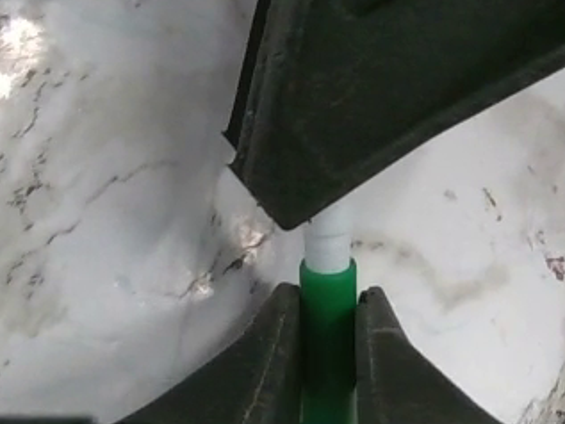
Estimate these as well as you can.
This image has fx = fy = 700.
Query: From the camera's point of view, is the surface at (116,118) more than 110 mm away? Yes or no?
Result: yes
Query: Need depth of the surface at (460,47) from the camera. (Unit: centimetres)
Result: About 10.4 cm from the camera.
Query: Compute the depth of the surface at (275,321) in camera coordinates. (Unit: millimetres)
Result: Maybe 118 mm.
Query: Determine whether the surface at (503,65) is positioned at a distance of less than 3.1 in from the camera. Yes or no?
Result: no
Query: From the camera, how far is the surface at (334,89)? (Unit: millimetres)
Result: Approximately 105 mm.
